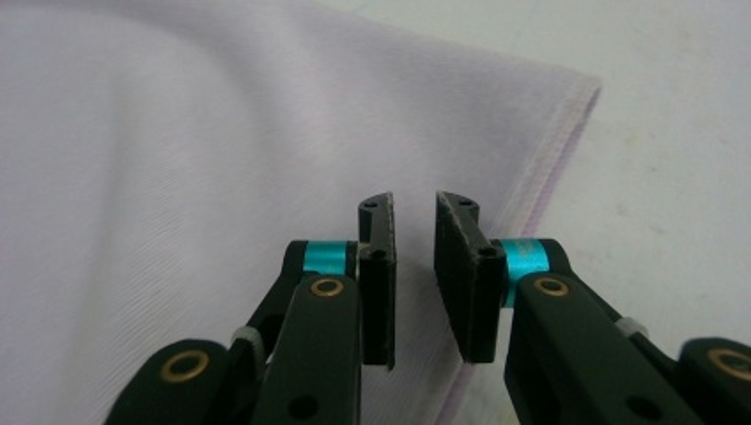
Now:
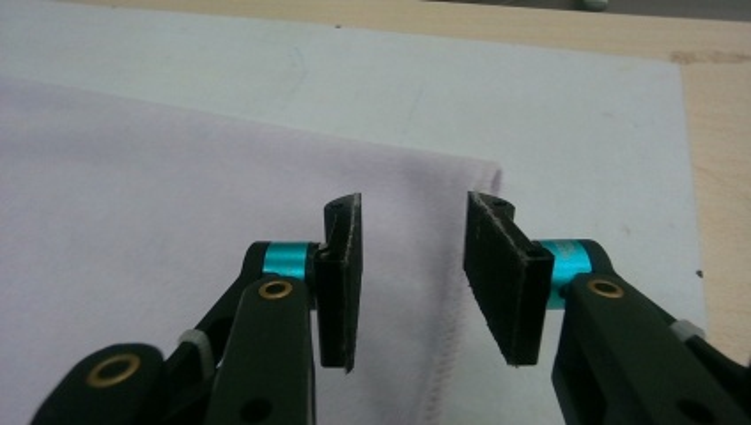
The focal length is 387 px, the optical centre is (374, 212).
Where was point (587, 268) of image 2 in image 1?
on the gripper
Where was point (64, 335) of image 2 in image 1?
[268, 47]
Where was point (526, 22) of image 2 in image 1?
out of view
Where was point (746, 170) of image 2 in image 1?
out of view
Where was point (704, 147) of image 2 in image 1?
out of view
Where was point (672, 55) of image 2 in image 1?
out of view
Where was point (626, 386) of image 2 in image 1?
on the gripper
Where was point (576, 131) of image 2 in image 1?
out of view
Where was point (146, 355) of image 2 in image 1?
on the gripper
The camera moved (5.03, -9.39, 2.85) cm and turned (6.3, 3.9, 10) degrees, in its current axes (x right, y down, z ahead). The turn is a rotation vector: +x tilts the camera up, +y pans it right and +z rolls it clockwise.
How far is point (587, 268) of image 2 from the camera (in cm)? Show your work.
In image 1: it moves with the camera, so can't triangulate
Estimated depth ≈ 7.4 cm
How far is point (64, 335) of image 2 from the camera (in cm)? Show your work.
In image 1: (268, 47)
Lens distortion: small
Without the rotation = (268, 47) rotated by (-6.3, -3.9, -10) degrees = (220, 114)
Disparity in y = 114 - 335 = -221 px
Pixels from centre = 114 - 212 = -98 px
Depth = (focal length · move down - pixels from centre · move ahead) / disparity = (387 · (-9.39) - (-98) · 2.85) / (-221) = (-3633.93 - (-279.3)) / (-221) = -3354.63 / (-221) = 15.2 cm
